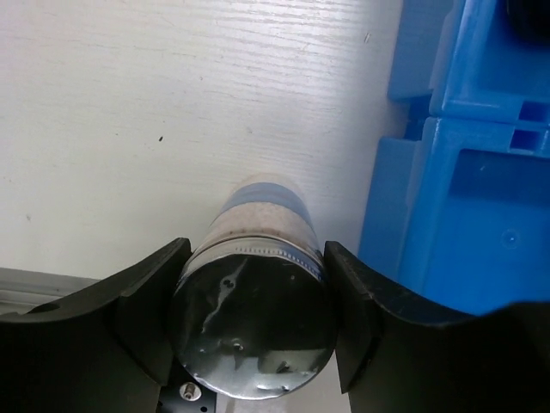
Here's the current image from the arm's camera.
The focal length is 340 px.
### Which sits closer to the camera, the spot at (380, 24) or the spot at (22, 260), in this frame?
The spot at (380, 24) is the nearer one.

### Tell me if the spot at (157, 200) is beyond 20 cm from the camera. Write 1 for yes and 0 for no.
1

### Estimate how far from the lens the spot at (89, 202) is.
Roughly 25.7 cm from the viewpoint.

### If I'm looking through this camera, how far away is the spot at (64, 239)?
26.6 cm or so.

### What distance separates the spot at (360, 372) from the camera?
Depth: 9.0 cm.

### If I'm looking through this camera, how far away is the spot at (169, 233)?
Maybe 26.2 cm.

